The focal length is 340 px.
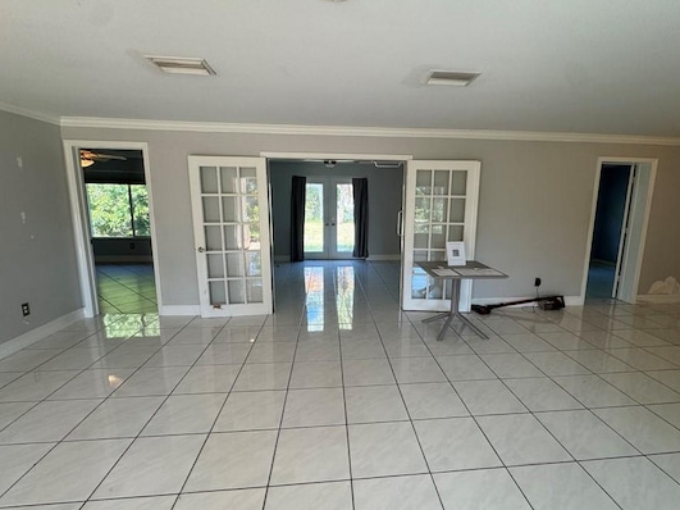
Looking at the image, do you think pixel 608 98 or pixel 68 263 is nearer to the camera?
pixel 608 98

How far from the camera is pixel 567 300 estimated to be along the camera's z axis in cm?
456

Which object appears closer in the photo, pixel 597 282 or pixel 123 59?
pixel 123 59

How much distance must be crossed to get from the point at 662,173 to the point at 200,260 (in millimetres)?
6337

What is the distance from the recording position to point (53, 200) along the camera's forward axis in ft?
13.0

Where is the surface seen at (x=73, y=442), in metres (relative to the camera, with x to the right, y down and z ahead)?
(-1.60, 1.13, 2.18)

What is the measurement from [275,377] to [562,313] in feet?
12.5

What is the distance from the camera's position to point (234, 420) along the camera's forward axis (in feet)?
7.59

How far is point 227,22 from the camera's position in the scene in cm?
175

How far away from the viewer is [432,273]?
11.7 ft

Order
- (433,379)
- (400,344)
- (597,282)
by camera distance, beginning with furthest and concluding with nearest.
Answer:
(597,282) → (400,344) → (433,379)

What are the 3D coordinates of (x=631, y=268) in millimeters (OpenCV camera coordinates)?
(4328, 198, 4649)

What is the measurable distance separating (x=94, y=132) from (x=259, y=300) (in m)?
2.70

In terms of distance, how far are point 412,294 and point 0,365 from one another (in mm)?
4182

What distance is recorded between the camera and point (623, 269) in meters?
4.80

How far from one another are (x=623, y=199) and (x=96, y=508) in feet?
32.0

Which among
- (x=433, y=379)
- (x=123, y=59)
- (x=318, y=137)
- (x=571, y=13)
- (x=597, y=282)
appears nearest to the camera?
(x=571, y=13)

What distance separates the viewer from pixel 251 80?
256 centimetres

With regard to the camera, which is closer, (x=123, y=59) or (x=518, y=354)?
(x=123, y=59)

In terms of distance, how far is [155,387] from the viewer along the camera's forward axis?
109 inches

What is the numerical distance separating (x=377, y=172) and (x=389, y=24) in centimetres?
648

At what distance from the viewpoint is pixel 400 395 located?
2.53 meters

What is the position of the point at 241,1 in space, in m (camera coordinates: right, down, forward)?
(-0.44, -1.15, 1.56)
